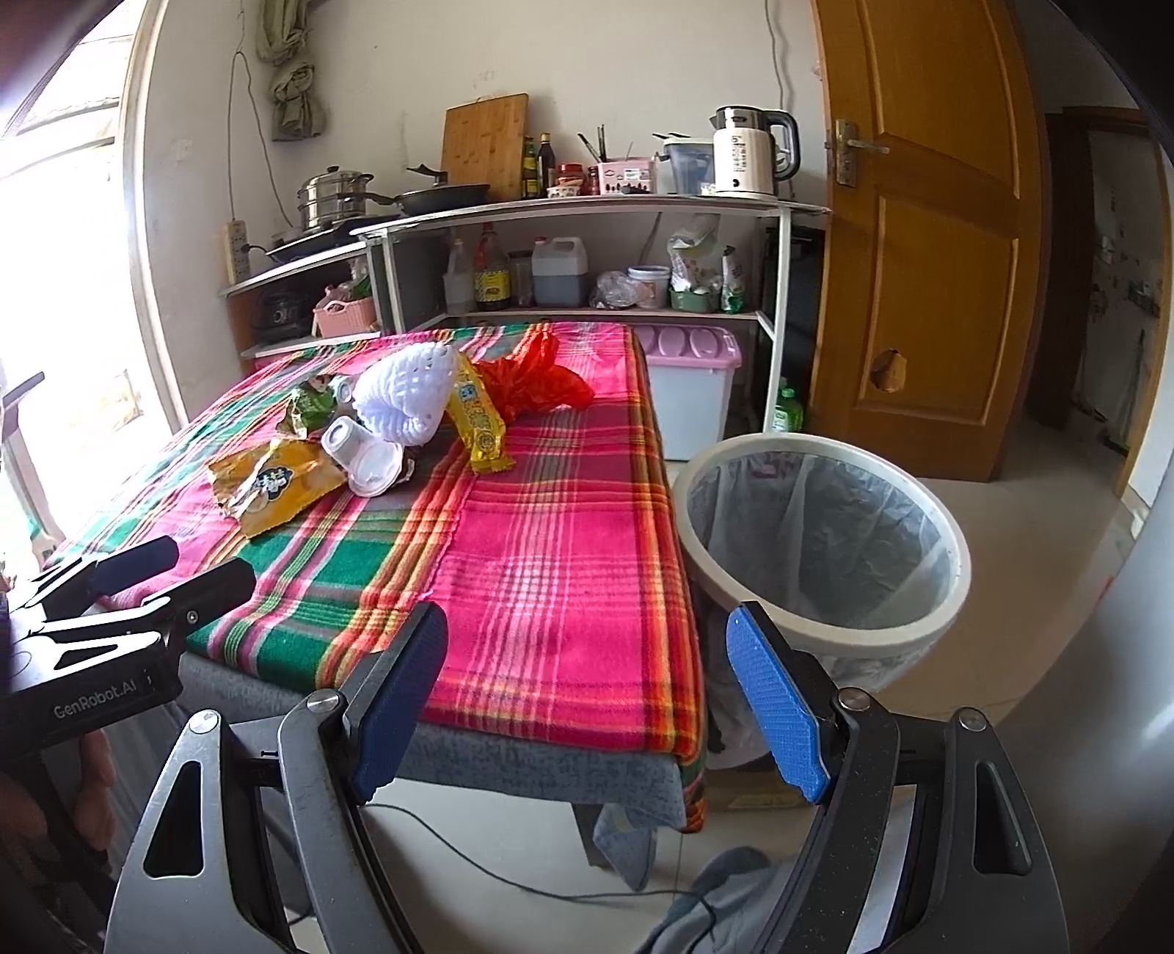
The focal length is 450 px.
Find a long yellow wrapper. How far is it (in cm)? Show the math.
Position in the image: (477, 417)
Edges: (453, 424), (494, 406)
Span in pixels = sqrt((494 - 453)^2 + (424 - 406)^2) = 45 px
Physical span: about 2.8 cm
Depth = focal length * physical span / span in pixels = 450 * 2.8 / 45 = 28.0 cm
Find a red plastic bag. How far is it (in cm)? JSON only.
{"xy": [536, 382], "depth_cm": 32.5}
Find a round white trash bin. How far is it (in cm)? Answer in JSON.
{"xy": [829, 542], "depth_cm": 40.8}
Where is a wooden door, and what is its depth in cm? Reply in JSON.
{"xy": [924, 242], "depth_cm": 76.7}
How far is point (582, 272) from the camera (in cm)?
123.3
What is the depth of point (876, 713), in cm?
6.4
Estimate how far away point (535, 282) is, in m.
1.265
